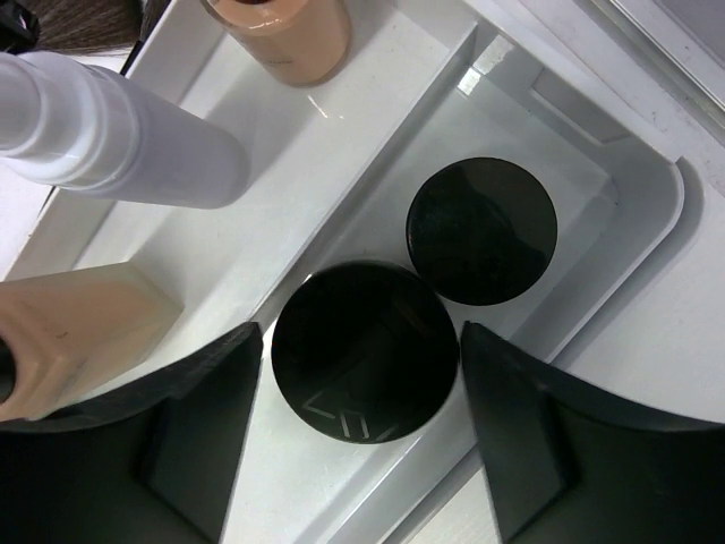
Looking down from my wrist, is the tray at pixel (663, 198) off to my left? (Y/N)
N
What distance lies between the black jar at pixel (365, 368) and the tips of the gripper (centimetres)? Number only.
1.4
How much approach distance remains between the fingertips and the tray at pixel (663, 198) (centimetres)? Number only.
1.9
